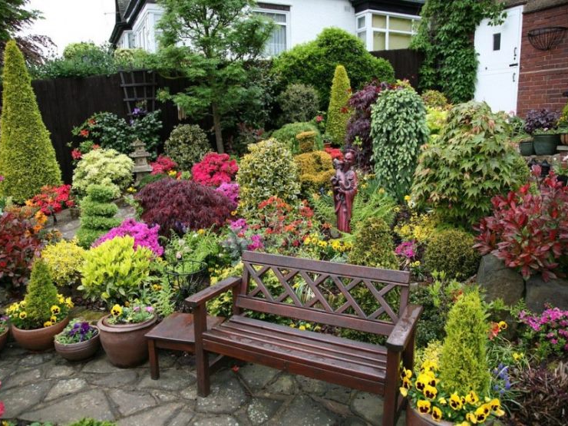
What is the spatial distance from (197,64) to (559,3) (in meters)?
8.13

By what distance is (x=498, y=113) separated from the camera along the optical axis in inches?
193

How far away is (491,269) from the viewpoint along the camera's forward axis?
374 cm

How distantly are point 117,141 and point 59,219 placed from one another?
268cm

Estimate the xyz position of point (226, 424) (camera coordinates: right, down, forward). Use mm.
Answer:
(-391, 1445, 3001)

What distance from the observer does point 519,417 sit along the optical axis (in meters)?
2.82

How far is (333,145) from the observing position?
432 inches

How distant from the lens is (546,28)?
997cm

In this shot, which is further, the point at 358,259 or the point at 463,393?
the point at 358,259

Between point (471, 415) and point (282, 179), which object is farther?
point (282, 179)

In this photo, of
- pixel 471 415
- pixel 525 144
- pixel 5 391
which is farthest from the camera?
pixel 525 144

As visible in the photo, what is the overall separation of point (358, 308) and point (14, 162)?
7.43m

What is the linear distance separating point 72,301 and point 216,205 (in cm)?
211

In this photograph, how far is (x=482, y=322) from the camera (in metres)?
2.49

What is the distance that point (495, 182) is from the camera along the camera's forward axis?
4.47 m

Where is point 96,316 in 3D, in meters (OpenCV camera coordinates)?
(-1.89, 1.04, 4.43)

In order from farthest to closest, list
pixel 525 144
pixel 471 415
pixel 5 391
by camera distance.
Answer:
pixel 525 144, pixel 5 391, pixel 471 415

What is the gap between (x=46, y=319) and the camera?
409 cm

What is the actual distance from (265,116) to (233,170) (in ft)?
10.2

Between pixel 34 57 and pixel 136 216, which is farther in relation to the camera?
pixel 34 57

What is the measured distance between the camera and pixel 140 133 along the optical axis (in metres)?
10.1

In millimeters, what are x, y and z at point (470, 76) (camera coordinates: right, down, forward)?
(5486, -4011, 12777)

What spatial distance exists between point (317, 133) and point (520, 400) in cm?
642
